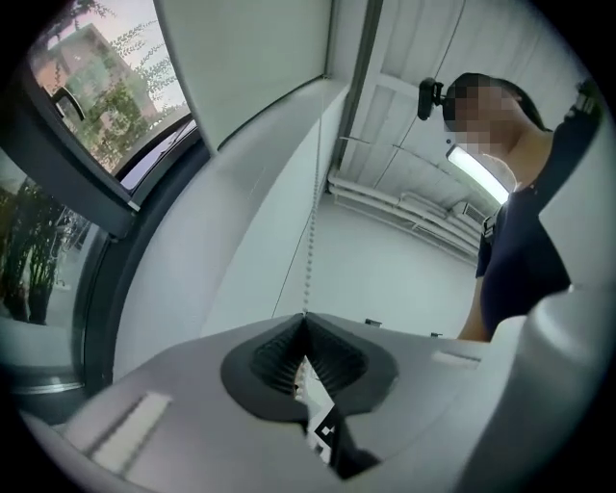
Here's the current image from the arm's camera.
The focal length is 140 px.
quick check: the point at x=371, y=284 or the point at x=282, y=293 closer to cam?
the point at x=282, y=293
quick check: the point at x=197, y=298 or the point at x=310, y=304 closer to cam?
the point at x=197, y=298
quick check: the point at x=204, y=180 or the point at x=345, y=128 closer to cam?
the point at x=204, y=180
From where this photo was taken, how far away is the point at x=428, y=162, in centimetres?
131 cm
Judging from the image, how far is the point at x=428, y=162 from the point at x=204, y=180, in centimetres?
220 cm
